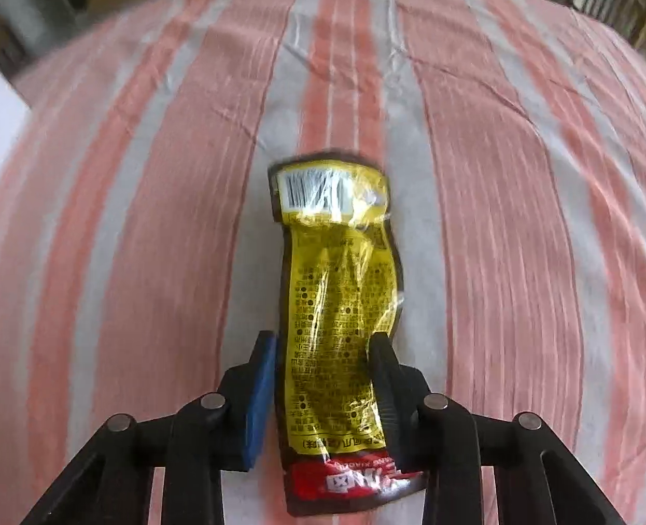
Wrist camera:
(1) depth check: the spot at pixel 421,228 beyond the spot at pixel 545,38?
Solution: No.
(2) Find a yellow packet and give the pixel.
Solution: 339,304
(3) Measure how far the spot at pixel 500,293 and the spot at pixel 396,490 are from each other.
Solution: 4.4 in.
